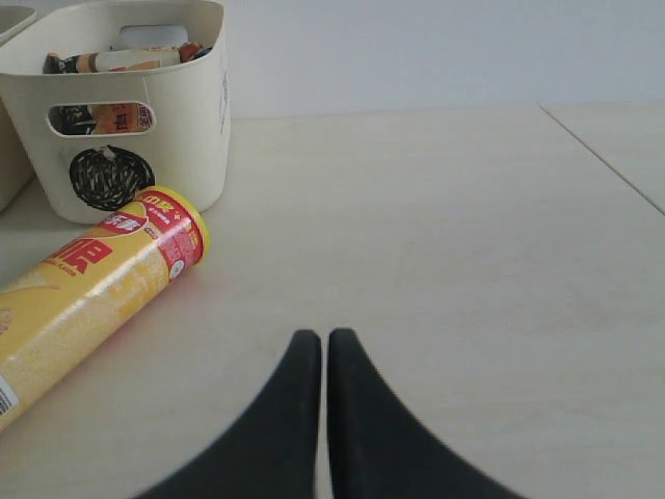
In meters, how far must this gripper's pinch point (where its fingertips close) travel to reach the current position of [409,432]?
0.05

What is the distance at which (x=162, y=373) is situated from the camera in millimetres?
326

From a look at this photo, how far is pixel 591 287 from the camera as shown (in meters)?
0.39

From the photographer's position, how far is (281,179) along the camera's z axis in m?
0.53

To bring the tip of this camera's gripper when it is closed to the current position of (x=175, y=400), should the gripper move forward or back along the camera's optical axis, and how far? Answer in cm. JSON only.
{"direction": "forward", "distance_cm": 18.9}

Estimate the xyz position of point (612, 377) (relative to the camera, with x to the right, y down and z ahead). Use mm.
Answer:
(176, 93, 322)

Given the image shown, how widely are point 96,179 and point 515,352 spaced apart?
35.2 centimetres

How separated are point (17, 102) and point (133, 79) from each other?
0.296 feet

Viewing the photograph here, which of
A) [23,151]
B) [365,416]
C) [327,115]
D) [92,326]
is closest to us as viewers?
[365,416]

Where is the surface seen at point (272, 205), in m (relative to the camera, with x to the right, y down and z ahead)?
(-0.056, -0.022, 0.491)

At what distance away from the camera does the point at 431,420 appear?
297 mm

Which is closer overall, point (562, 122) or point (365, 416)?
point (365, 416)

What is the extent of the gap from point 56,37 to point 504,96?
532mm

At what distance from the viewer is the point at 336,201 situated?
49.6 centimetres

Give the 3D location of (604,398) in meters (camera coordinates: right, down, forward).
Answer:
(0.164, 0.102, 0.309)

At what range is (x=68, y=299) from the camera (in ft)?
0.99

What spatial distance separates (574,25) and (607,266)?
36.3cm

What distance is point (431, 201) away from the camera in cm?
49.4

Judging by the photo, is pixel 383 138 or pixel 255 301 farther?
pixel 383 138

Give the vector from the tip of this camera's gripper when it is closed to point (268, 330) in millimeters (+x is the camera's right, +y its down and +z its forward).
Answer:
(-43, 39, 236)

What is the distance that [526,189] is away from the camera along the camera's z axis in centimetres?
51.2

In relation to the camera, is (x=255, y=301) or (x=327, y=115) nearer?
(x=255, y=301)

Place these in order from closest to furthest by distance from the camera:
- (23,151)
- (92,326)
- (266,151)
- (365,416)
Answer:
(365,416), (92,326), (23,151), (266,151)

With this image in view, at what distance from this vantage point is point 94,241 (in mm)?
334

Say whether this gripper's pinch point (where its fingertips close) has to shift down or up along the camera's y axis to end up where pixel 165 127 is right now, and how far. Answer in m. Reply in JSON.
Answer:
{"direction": "up", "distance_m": 0.112}

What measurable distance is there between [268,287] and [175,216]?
0.09 m

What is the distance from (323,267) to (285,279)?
0.03m
